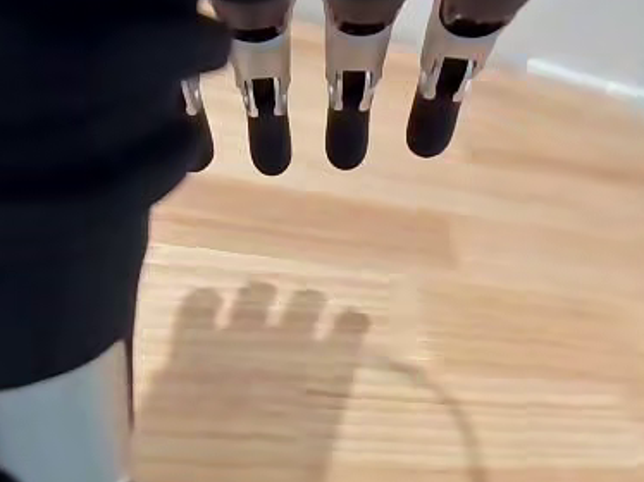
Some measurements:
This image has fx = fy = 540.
Query: closest to cam between the spot at pixel (x=357, y=389) and the spot at pixel (x=467, y=191)?
[A] the spot at pixel (x=357, y=389)
[B] the spot at pixel (x=467, y=191)
Result: A
Query: Does the camera see the spot at pixel (x=267, y=352) from a shorter distance than the spot at pixel (x=372, y=207)?
[A] Yes
[B] No
Result: A
Query: What's the distance from my viewpoint to the spot at pixel (x=114, y=458)?
[A] 15 millimeters
[B] 72 millimeters
[C] 7 millimeters
[D] 33 millimeters
Result: B
Query: Tell me which of the spot at pixel (x=596, y=288) and the spot at pixel (x=190, y=401) sits nearer to the lens.
[A] the spot at pixel (x=190, y=401)
[B] the spot at pixel (x=596, y=288)
Result: A
Query: For the log: distance between the spot at pixel (x=267, y=352) and the spot at pixel (x=114, y=458)?
[A] 287 millimeters
[B] 182 millimeters
Result: B
